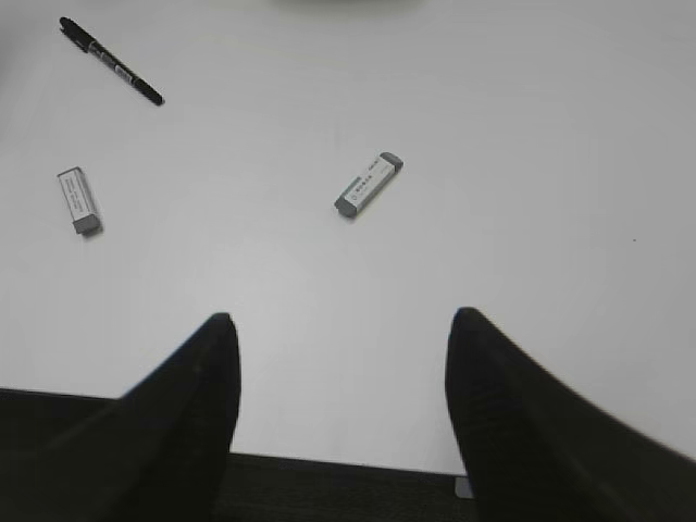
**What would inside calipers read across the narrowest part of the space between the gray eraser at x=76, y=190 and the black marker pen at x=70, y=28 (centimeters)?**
8 cm

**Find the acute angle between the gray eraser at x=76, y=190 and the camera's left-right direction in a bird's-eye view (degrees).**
63°

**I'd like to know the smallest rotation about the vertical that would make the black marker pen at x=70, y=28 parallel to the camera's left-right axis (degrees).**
43°

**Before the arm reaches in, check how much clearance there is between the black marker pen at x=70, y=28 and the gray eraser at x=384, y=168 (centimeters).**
17 cm

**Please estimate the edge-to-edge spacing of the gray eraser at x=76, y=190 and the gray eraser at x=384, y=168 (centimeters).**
17 cm

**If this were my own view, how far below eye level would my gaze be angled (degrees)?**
66°

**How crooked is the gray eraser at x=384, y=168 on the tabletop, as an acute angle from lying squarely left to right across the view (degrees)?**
50°

